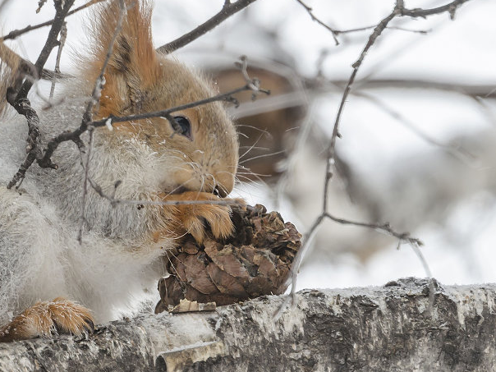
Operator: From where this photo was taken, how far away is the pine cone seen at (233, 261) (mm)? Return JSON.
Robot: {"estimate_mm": 421}
